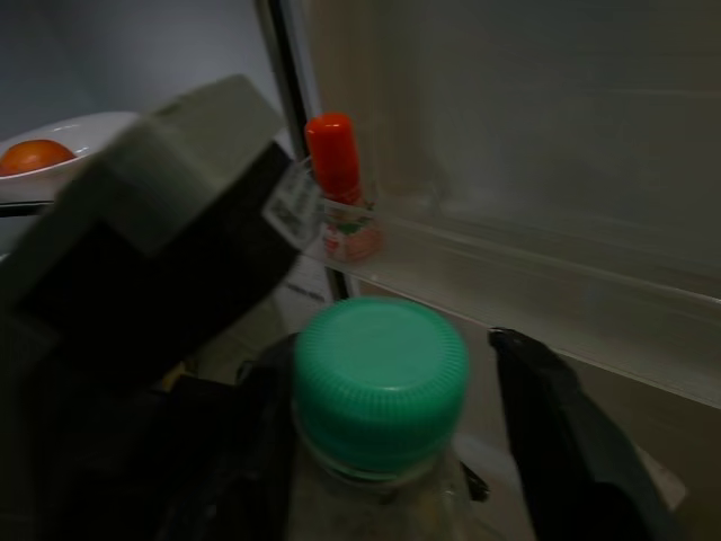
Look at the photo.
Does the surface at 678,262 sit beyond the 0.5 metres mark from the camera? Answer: no
